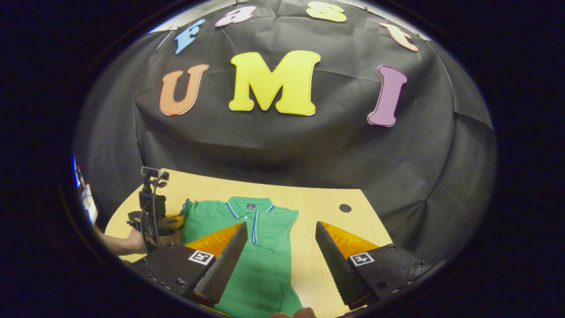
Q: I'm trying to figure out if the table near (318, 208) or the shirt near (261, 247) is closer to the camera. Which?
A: shirt
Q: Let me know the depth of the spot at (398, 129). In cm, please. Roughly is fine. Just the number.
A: 44
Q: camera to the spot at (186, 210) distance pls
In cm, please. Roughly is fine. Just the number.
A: 38
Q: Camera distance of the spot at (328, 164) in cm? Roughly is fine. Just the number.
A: 59
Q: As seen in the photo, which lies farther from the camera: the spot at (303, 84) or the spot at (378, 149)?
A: spot at (378, 149)
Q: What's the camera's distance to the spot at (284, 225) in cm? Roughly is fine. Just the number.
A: 43
